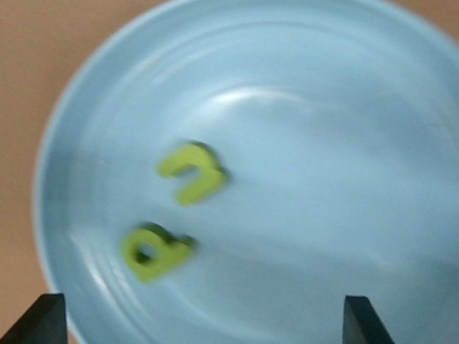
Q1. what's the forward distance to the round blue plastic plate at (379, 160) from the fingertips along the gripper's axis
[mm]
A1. About 32 mm.

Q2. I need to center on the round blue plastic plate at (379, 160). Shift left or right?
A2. Right.

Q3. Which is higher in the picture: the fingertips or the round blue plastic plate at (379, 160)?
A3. The round blue plastic plate at (379, 160).

